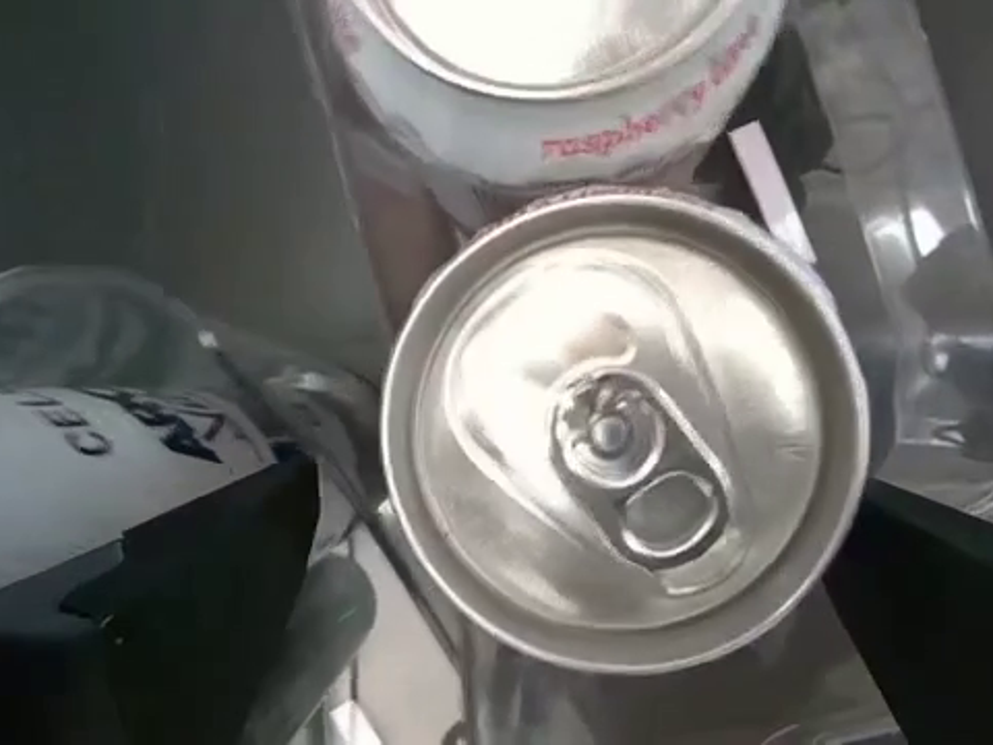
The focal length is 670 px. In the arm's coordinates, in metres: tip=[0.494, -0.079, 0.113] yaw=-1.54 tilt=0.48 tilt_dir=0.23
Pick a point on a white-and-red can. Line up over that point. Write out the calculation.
White-and-red can: pixel (623, 431)
Where the gripper would land: (562, 497)
Offset right in the image ≈ 0.008 m
Offset up in the image ≈ 0.010 m
Image right, in the arm's axes = (cos(yaw), sin(yaw)) = (cos(-1.54), sin(-1.54)) = (0.031, -1.000)
Image up, in the arm's axes = (-sin(yaw), cos(yaw)) = (1.000, 0.031)
Move = offset right × image right + offset up × image up = 0.008 × (0.031, -1.000) + 0.010 × (1.000, 0.031) = (0.010, -0.008) m
New position = tip + move = (0.494, -0.079) + (0.010, -0.008) = (0.504, -0.087) m
Length of the move = √(0.010² + (-0.008)²) = 0.013 m
Lined up to begin with (within 0.02 m)? 0.013 < 0.02, so yes
